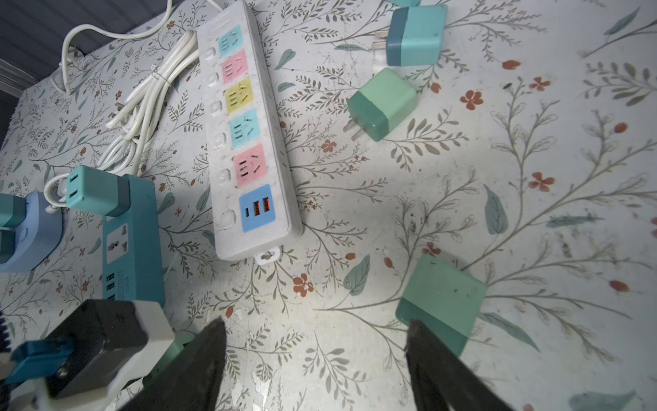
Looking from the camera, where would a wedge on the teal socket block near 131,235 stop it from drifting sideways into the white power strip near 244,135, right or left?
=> right
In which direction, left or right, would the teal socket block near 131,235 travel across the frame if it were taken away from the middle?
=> left
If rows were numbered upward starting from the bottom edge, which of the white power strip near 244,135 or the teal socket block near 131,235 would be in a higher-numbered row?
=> the white power strip
